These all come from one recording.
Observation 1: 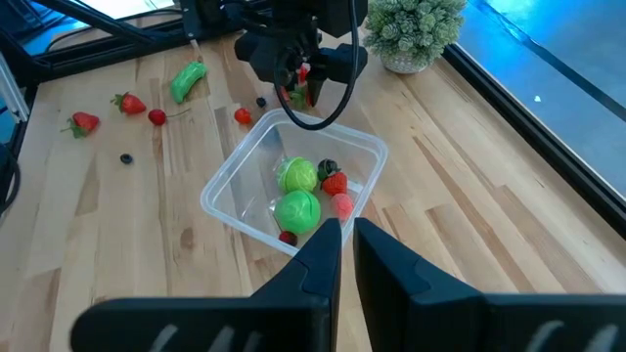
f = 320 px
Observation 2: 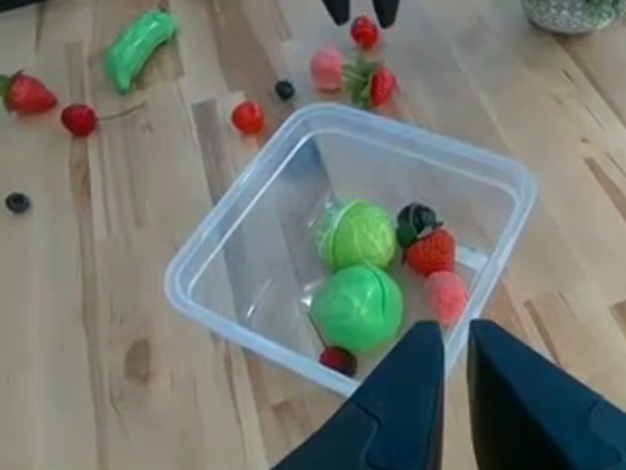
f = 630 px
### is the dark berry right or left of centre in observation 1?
Left

